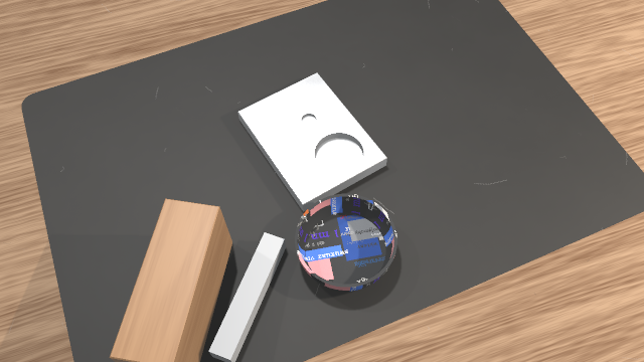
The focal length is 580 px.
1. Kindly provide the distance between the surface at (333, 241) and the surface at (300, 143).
9.7 centimetres.
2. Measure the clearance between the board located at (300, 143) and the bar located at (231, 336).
3.6 centimetres.
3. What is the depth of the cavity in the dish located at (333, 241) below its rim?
2.1 centimetres.
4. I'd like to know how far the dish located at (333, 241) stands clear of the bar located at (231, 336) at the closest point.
0.9 centimetres.
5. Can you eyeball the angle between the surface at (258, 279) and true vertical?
90°.
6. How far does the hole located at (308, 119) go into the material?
0.4 centimetres.
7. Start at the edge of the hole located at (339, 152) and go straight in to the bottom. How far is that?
0.8 centimetres.
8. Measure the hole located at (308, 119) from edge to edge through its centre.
1.4 centimetres.
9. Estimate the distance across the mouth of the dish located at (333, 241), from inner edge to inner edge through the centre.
7.7 centimetres.
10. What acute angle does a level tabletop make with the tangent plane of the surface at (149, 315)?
0°.
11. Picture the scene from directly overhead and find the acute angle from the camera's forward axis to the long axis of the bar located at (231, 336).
22°.
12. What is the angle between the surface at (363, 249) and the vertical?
90°.
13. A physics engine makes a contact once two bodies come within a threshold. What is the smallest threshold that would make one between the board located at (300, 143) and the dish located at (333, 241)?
1.0 centimetres.
